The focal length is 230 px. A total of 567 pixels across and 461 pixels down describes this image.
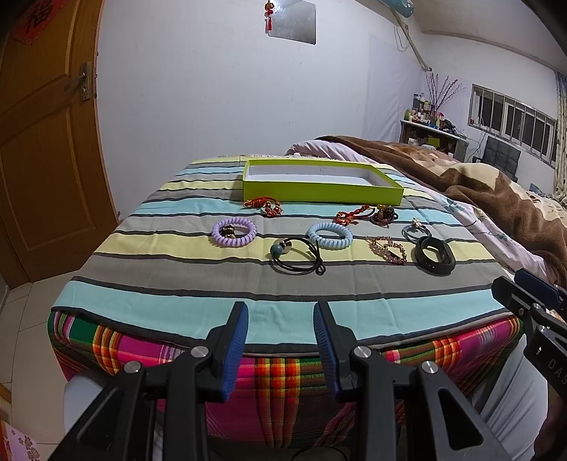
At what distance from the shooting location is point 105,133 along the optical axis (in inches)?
36.69

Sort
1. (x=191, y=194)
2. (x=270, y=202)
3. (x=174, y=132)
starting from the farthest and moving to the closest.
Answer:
1. (x=174, y=132)
2. (x=191, y=194)
3. (x=270, y=202)

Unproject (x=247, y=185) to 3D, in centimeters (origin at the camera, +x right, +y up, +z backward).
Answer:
(-5.4, 6.9, -34.2)

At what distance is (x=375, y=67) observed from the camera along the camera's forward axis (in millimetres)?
1647

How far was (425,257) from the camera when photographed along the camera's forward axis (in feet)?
0.761

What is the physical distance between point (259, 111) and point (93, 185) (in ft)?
3.562

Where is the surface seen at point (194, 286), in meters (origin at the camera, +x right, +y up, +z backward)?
(-0.081, -0.050, -0.194)

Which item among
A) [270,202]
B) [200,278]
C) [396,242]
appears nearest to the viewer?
[200,278]

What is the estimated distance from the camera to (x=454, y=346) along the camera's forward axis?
0.455ft

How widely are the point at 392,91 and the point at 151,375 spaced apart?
2.662 metres

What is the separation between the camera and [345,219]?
31.4 centimetres

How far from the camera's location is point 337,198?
1.197 feet

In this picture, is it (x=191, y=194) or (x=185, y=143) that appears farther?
(x=185, y=143)

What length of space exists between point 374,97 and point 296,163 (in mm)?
1932

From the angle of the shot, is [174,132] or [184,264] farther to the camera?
[174,132]

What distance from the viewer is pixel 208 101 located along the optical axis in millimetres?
1177

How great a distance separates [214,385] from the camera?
0.061 metres

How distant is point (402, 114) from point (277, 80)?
5.322 feet

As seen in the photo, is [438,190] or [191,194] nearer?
[191,194]

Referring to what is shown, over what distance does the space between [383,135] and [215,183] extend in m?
2.233

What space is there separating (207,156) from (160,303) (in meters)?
1.337

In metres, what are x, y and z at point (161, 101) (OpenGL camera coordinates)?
(-0.683, 0.749, -1.032)

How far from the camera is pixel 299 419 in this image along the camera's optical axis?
133mm
